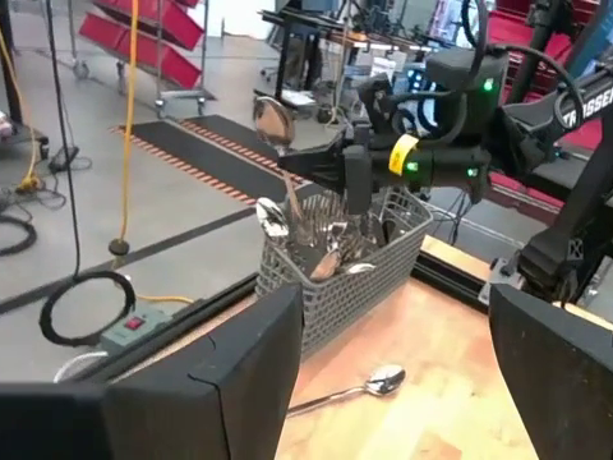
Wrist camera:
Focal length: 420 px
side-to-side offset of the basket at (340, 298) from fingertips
left by 40 mm
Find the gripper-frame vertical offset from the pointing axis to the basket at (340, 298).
down by 202 mm
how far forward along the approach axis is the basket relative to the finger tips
373 mm
